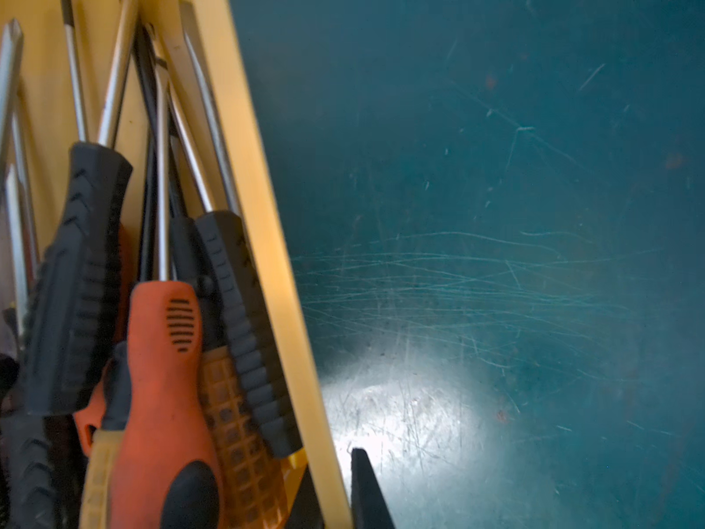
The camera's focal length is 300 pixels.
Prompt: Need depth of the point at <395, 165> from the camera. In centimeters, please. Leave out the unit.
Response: 12.2

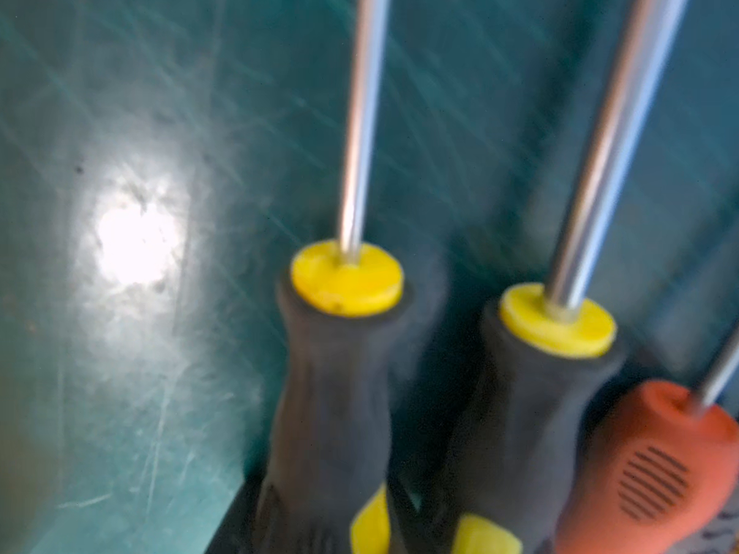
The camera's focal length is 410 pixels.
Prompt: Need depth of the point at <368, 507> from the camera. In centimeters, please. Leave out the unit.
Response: 6.6

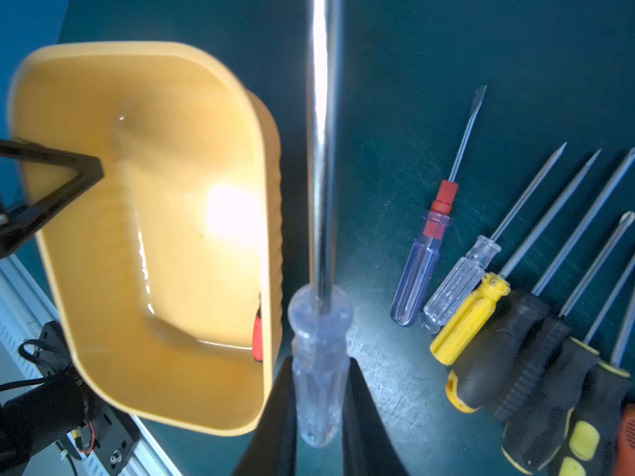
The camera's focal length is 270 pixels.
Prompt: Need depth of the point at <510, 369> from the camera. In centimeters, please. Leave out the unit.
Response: 17.9

